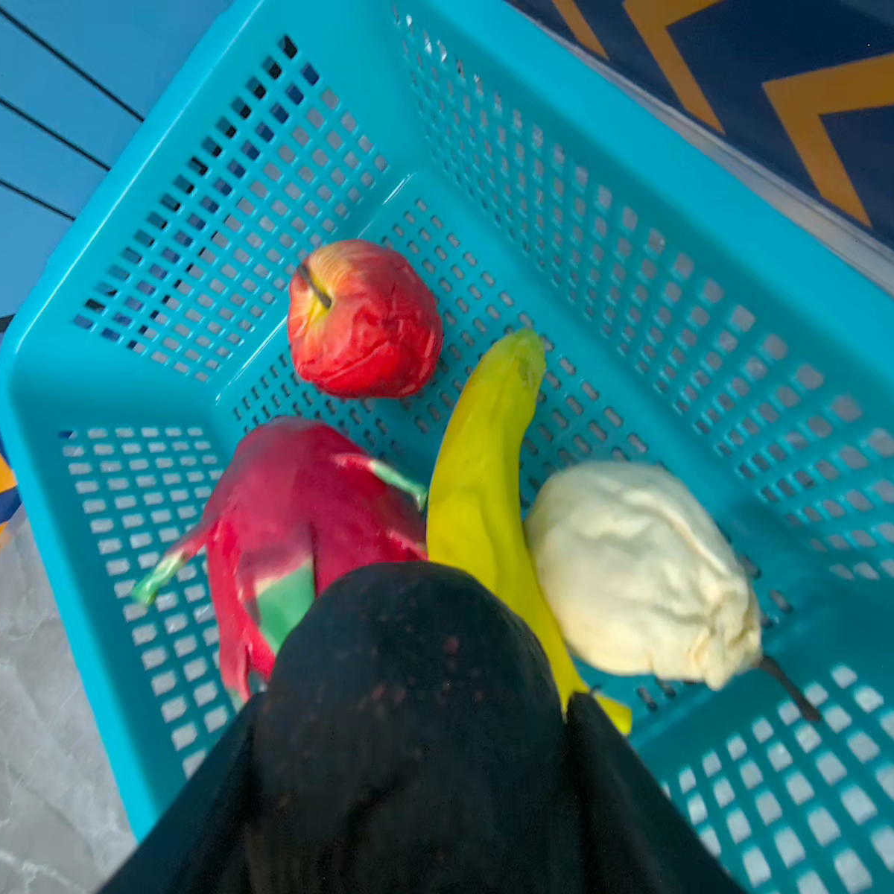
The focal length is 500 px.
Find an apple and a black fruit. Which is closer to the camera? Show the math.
Apple: at (360, 317), depth ≈ 20.7 cm
Black fruit: at (407, 634), depth ≈ 7.4 cm
Compare the depths: 7.4 < 20.7
Closer: black fruit
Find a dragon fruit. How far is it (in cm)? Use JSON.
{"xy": [284, 511], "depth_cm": 18.1}
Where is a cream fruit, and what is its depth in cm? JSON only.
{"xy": [640, 572], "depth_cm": 15.4}
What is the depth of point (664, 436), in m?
0.214
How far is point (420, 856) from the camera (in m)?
0.060
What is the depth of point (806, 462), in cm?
14.9
